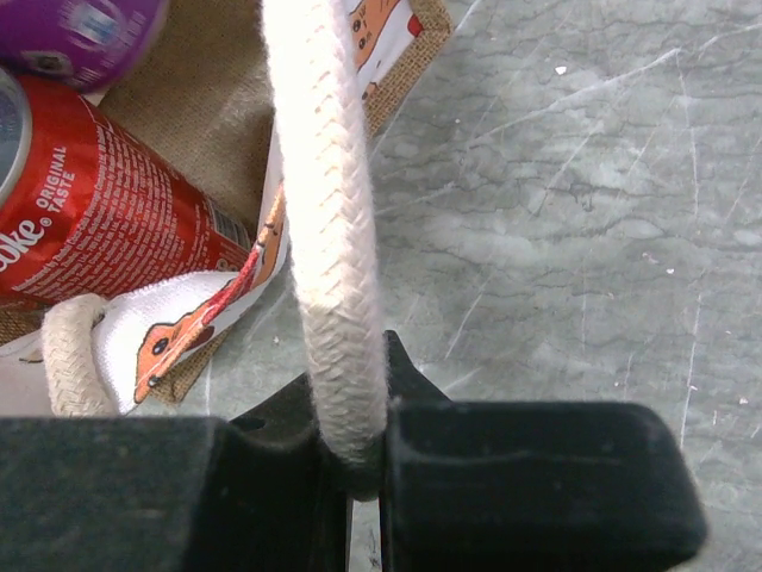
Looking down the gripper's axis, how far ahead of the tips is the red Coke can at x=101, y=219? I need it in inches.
0.4
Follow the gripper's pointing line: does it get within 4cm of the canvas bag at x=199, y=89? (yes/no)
no
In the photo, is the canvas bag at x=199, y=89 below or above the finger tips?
above
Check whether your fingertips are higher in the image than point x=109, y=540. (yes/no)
yes
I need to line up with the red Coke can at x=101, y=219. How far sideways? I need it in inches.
left: 3.0
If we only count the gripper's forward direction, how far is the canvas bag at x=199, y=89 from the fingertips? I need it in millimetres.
138
